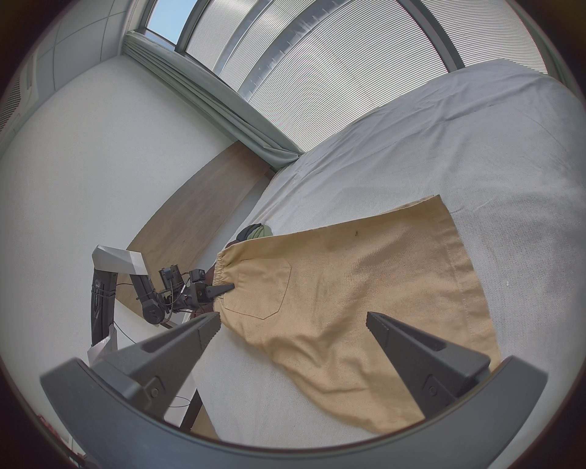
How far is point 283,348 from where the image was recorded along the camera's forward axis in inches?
7.06

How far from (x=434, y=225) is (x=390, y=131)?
445 mm

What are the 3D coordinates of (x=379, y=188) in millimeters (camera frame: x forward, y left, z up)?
(293, -180, 96)

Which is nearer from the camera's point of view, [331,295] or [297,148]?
[331,295]

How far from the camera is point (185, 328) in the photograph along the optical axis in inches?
2.43

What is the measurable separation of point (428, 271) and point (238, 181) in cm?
127.4

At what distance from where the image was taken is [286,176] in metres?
1.02

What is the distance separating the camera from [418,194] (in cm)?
21.1

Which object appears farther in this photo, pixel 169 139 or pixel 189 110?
pixel 189 110

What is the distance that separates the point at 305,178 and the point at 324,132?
69.8 cm

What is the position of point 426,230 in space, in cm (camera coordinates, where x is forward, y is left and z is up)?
(16.3, -16.9, 0.6)

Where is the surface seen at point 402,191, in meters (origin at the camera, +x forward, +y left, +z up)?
(0.242, -0.197, 0.077)

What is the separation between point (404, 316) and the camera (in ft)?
0.43

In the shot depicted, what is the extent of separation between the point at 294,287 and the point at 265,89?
4.421ft

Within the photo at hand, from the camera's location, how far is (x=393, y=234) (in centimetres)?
18.8

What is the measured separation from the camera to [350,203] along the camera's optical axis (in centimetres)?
33.7

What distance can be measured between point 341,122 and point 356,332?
127.5 cm

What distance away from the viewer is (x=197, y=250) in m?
0.89

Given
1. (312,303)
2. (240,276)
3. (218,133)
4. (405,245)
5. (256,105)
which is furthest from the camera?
(218,133)

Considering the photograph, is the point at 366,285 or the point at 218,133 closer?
the point at 366,285

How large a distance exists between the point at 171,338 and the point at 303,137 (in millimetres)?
1384

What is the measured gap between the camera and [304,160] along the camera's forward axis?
1.00 m

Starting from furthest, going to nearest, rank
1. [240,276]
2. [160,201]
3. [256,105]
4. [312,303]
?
1. [256,105]
2. [160,201]
3. [240,276]
4. [312,303]
